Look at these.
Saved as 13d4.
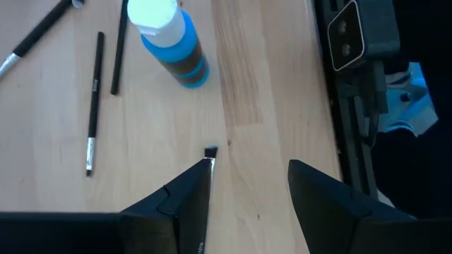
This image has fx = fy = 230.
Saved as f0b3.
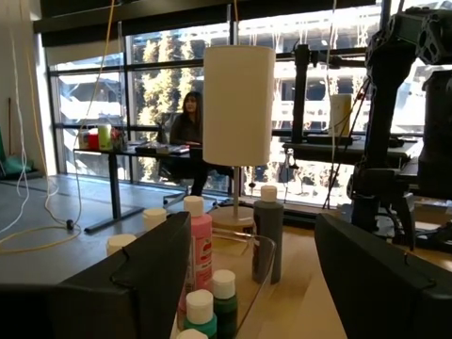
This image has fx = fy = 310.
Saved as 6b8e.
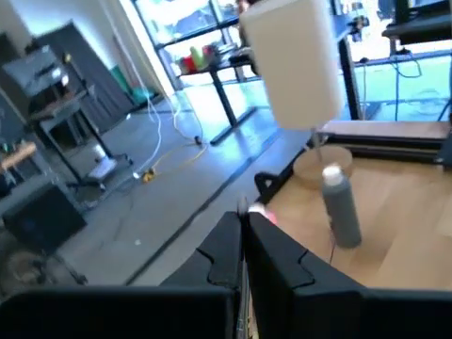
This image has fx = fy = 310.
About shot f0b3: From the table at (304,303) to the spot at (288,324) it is 5.6 cm.
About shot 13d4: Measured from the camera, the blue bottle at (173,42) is 13.4 cm away.
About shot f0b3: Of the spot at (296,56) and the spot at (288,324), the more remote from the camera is the spot at (296,56).
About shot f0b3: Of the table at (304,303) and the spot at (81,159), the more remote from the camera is the spot at (81,159).
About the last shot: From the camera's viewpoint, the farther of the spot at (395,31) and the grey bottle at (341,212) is the spot at (395,31).
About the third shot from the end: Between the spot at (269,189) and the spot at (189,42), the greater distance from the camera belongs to the spot at (269,189).
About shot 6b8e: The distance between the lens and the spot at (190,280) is 6.0 cm.
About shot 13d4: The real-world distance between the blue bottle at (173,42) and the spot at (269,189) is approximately 14.3 cm.
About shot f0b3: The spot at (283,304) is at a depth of 45.5 cm.
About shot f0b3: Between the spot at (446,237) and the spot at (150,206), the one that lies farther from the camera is the spot at (150,206).
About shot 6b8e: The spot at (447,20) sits 89.8 cm from the camera.
